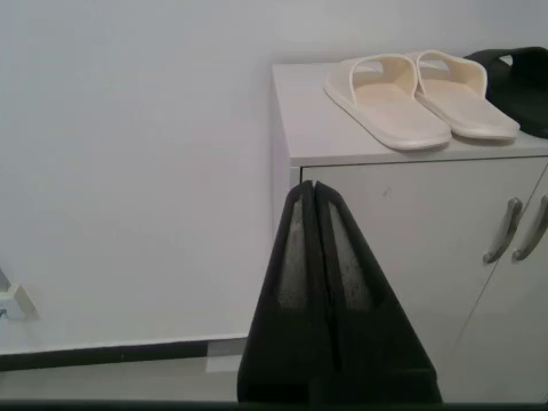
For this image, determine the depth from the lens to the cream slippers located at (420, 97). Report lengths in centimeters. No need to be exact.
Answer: 31 cm
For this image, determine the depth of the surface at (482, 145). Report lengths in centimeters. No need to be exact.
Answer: 27 cm
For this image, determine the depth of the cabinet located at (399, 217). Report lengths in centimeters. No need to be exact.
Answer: 29 cm
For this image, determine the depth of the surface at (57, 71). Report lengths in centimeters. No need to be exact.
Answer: 41 cm
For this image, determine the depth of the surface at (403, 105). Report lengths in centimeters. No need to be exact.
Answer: 29 cm
